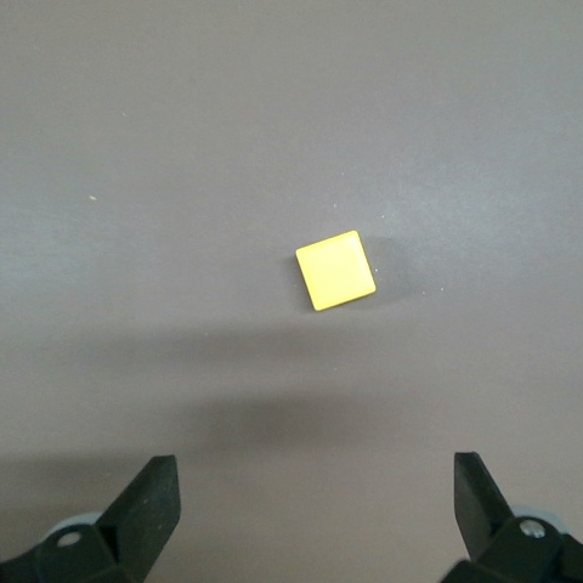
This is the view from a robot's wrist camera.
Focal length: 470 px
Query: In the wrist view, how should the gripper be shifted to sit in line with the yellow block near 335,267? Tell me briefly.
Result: Adjust 3 millimeters to the right and 56 millimeters up.
